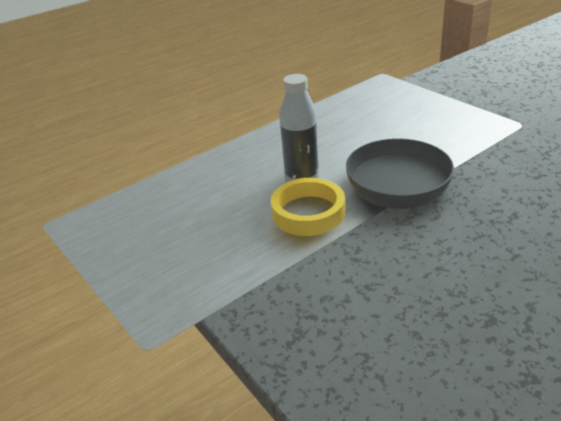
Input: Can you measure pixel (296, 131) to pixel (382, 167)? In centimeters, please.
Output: ~15 centimeters.
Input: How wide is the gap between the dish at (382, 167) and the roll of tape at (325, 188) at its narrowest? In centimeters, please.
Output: ~2 centimeters.
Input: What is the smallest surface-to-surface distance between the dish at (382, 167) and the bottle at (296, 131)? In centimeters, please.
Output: ~4 centimeters.
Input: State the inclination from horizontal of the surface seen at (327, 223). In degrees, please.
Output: ~90°.
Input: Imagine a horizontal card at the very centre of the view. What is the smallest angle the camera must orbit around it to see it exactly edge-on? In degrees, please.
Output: ~36°.
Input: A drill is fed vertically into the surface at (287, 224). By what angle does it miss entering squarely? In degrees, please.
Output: ~90°.
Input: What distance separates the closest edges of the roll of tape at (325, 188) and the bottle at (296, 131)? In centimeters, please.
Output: ~1 centimeter.
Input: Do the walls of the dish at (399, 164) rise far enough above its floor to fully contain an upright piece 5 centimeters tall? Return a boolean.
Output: False
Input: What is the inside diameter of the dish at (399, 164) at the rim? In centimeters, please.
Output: ~14 centimeters.
